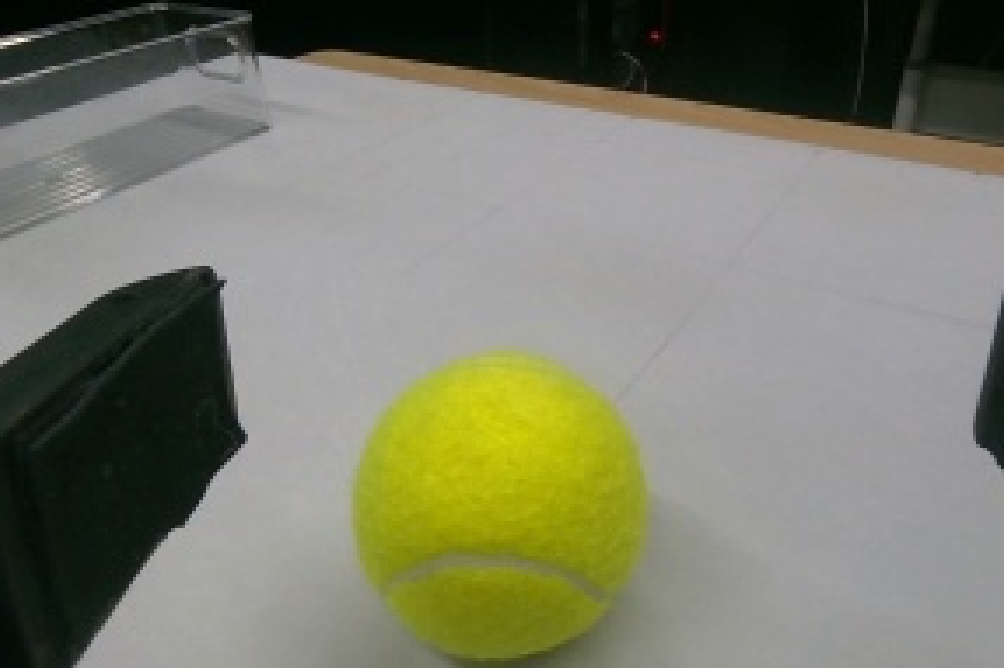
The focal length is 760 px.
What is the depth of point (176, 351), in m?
0.075
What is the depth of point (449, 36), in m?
1.422
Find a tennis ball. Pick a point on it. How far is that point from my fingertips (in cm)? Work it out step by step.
Where the fingertips would meet: pixel (601, 317), depth ≈ 11.2 cm
Tennis ball: pixel (498, 491), depth ≈ 14.4 cm
Forward = object depth - fingertip depth = 14.4 - 11.2 = 3.2 cm
Right of the fingertips ≈ -1.7 cm
Down from the fingertips ≈ 3.5 cm
Straight-line distance = sqrt(forward^2 + right^2 + down^2) = sqrt(3.2^2 + (-1.7)^2 + 3.5^2) = 5.0 cm
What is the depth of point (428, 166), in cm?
43.1
